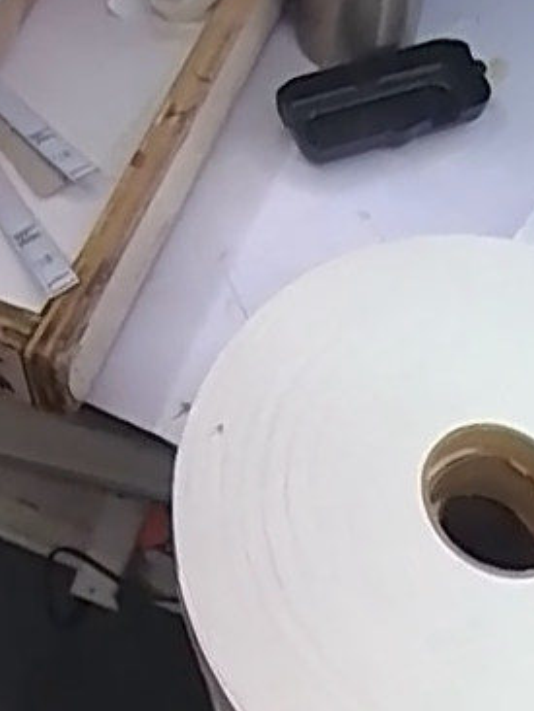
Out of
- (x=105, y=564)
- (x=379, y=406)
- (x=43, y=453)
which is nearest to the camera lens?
(x=379, y=406)

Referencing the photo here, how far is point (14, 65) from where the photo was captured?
22.87 inches

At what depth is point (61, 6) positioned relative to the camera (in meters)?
0.593

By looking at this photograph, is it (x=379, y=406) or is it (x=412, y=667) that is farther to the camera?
(x=379, y=406)

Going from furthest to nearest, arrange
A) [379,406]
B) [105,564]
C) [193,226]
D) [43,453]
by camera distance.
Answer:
[105,564]
[43,453]
[193,226]
[379,406]

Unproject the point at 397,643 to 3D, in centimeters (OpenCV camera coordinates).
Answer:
(3.2, 7.0, 27.3)

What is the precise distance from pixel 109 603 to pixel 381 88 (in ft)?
1.847

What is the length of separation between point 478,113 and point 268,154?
11.4cm

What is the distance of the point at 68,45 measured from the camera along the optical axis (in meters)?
0.586

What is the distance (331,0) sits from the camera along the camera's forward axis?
58.7 centimetres

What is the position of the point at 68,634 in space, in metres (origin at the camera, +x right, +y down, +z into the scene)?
(-0.206, 0.288, 1.134)

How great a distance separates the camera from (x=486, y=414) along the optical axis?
0.296m

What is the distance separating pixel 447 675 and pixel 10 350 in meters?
0.245

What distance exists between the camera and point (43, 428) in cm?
79.2

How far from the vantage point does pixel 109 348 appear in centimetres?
51.5

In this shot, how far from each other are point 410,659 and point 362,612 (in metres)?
0.016

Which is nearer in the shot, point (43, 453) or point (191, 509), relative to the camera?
point (191, 509)

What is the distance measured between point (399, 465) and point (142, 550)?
73.6 cm

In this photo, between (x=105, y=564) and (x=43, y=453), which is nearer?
(x=43, y=453)

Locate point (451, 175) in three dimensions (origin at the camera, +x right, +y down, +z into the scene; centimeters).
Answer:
(9.9, -9.7, 58.2)

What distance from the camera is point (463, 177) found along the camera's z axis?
0.583 m

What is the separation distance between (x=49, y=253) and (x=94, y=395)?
7.4 centimetres

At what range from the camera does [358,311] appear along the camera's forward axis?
313mm
